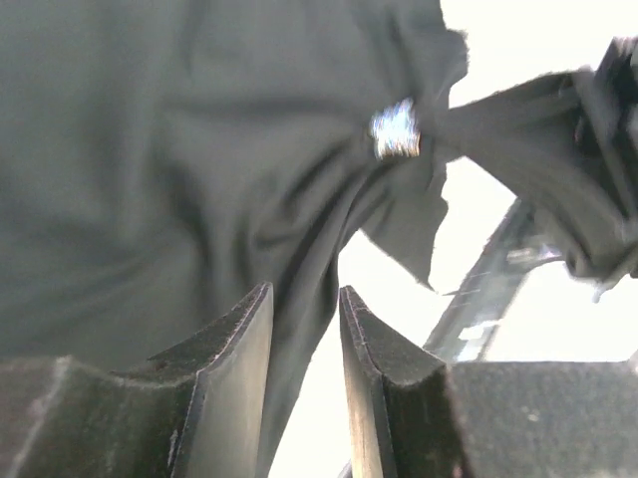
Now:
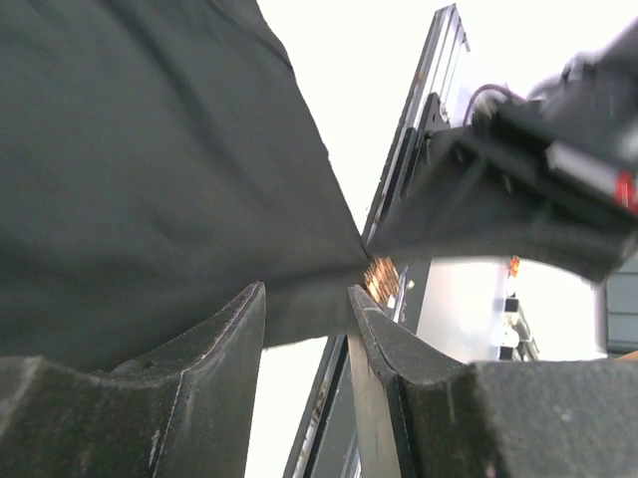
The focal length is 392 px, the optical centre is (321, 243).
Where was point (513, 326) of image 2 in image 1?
hidden
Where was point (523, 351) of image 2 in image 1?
hidden
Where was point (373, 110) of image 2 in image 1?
hidden
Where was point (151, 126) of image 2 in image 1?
[339, 137]
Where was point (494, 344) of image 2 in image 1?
hidden
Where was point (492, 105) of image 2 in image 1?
moved
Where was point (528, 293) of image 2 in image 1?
hidden
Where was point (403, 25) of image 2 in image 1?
hidden
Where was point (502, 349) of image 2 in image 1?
hidden
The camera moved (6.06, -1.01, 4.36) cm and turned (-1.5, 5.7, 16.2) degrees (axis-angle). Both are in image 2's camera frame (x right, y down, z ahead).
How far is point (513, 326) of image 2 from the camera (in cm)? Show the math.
In image 1: hidden, so can't triangulate
Depth by eye ≈ 83.9 cm
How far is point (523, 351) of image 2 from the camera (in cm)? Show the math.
In image 1: hidden, so can't triangulate
Depth by eye ≈ 87.7 cm
